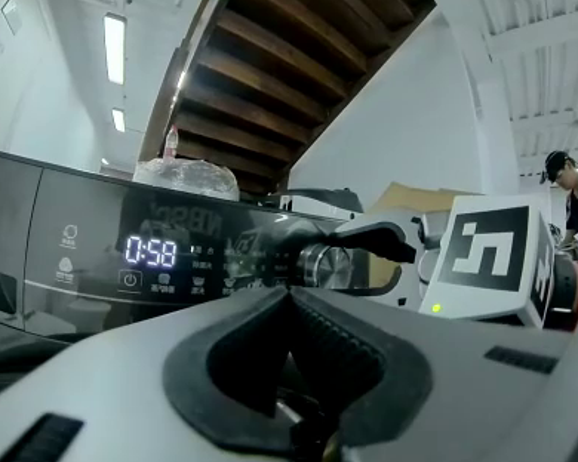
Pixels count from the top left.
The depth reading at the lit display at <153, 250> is 6 in.
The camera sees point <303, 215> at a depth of 10 in.
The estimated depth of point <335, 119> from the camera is 70 in.
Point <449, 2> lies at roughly 31 in from the camera.
